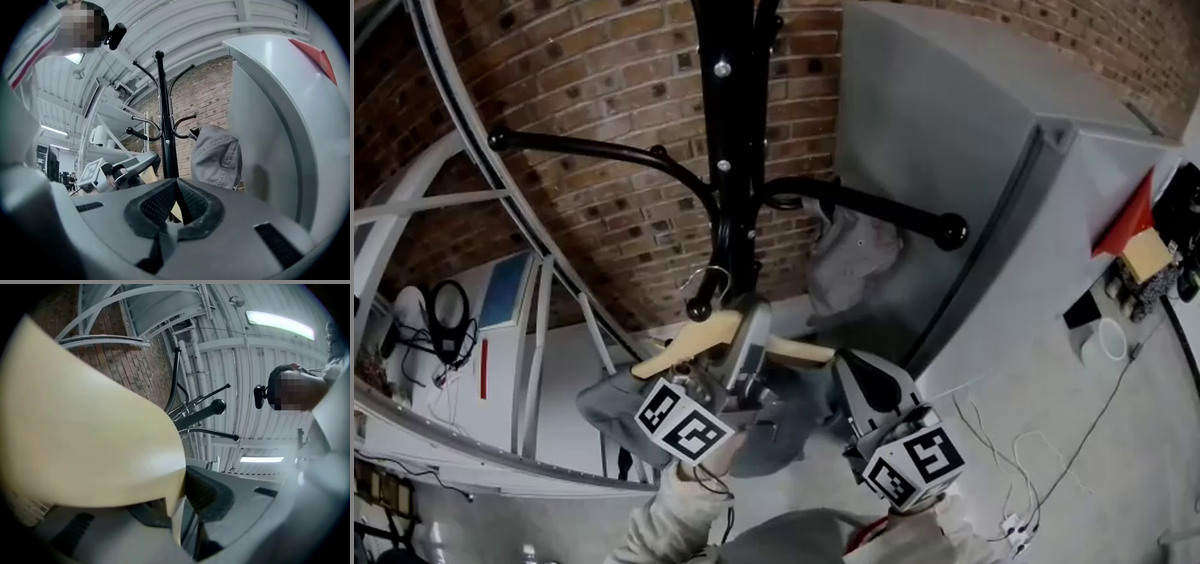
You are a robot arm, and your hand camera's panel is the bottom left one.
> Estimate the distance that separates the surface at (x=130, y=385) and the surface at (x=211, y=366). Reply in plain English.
Straight-line distance, the surface at (x=130, y=385) to the surface at (x=211, y=366): 4.5 ft.
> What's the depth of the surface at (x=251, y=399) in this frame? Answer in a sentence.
The z-distance from the camera to the surface at (x=251, y=399) is 4.0 ft.
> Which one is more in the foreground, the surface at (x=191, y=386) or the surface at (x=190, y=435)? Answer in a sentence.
For the surface at (x=191, y=386) versus the surface at (x=190, y=435), closer to the camera is the surface at (x=191, y=386).
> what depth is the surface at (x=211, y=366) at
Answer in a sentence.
Looking through the camera, the surface at (x=211, y=366) is about 4.0 ft away.
